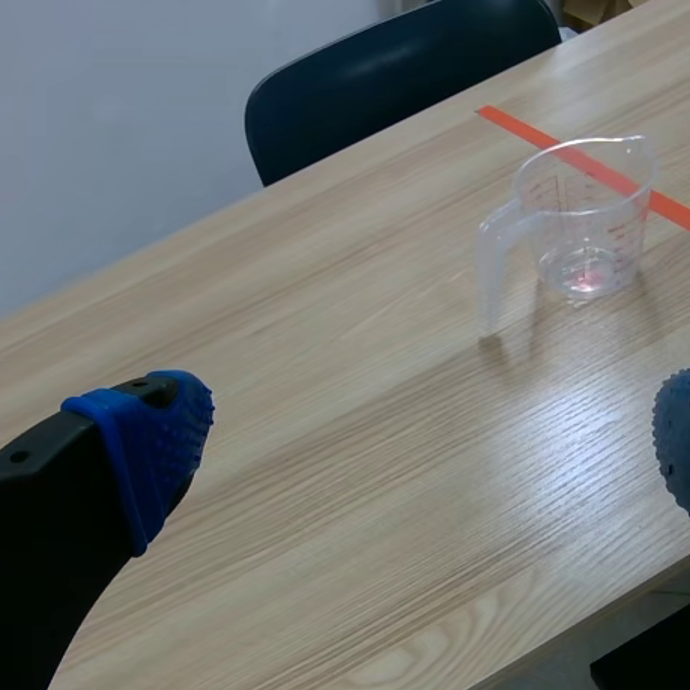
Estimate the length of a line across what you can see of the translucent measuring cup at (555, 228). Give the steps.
True size ≈ 11.1 cm
Endpoints: (478, 254), (648, 198)
Size in the image = √((648 - 478)² + (254 - 198)²) = 179 px
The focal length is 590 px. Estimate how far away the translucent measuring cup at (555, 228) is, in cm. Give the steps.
Depth = focal length × true size / size in the image = 590 × 11.1 / 179 = 36.6 cm
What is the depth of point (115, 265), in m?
0.678
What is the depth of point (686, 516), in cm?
30.3
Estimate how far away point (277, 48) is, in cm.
128.2
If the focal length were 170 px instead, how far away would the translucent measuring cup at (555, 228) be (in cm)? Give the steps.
Depth = focal length × true size / size in the image = 170 × 11.1 / 179 = 10.5 cm
